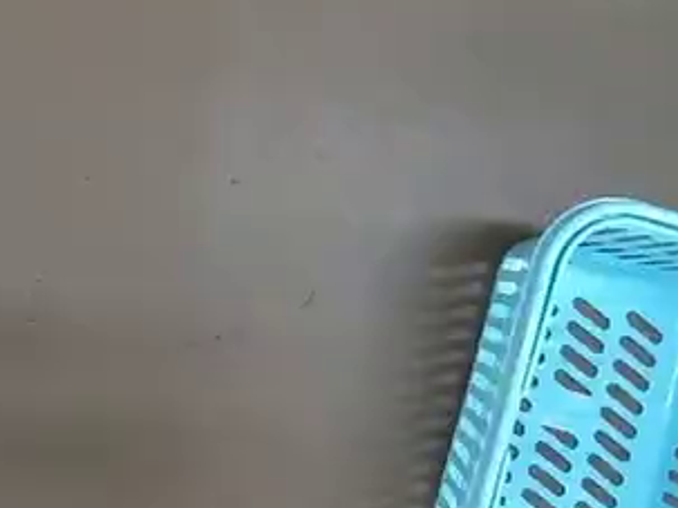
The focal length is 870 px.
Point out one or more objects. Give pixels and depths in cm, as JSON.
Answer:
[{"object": "basket", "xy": [665, 441], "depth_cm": 65.5}]

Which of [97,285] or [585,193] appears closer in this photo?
[97,285]

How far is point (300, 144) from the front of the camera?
63.0cm

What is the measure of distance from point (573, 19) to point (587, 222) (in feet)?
0.732

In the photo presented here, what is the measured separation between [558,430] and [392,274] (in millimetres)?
168

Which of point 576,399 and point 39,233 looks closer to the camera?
point 39,233

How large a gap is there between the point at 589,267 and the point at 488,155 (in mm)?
109

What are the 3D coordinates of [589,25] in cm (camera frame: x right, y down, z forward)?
(18.1, -16.6, 65.7)

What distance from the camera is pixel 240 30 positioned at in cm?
62.3

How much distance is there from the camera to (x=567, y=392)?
25.67 inches

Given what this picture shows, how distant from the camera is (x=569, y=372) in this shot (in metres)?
0.652

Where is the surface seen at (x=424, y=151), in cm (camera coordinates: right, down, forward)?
(6.0, -7.4, 64.2)

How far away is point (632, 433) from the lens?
658 mm

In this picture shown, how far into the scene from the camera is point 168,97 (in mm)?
617

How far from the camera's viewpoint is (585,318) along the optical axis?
2.146 feet

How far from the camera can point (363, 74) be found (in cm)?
63.6

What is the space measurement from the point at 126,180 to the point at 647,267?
374 millimetres
